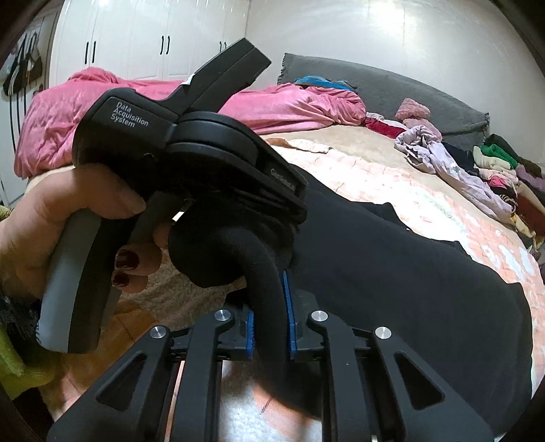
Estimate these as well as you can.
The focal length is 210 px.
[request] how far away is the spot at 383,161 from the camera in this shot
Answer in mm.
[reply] 597mm
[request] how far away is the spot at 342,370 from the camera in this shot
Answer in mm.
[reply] 46mm
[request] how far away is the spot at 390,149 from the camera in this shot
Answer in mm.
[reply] 827mm
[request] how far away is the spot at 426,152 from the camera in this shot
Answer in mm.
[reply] 663mm
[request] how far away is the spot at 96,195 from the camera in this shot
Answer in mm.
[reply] 61mm
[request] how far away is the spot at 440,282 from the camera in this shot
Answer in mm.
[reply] 144mm
